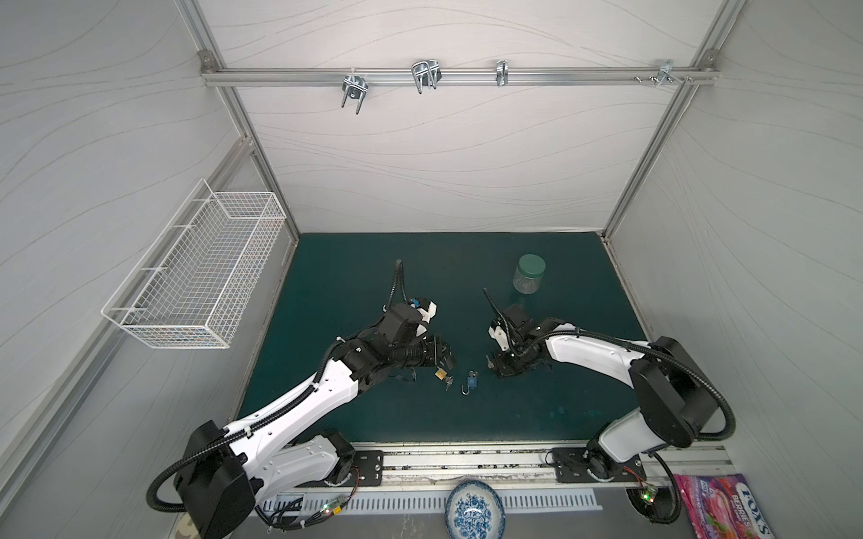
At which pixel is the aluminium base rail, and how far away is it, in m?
(411, 464), 0.769 m
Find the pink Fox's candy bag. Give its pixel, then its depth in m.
(720, 505), 0.693 m
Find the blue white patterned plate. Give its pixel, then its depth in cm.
(474, 509), 69.7 cm
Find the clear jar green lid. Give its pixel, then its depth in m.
(531, 267), 1.011 m
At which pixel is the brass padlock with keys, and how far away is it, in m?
(440, 373), 0.890 m
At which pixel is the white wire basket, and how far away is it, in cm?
(196, 283), 69.9 cm
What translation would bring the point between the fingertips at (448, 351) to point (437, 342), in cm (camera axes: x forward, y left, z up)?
-9.3, 2.5, 4.1
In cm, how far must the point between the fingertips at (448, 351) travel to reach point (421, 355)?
11.7
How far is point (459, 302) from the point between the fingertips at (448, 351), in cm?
12.0
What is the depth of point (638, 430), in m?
0.550
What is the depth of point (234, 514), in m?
0.414
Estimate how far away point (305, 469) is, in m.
0.564
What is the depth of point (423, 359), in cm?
67.4
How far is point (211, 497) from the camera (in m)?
0.390
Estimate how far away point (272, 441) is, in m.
0.431
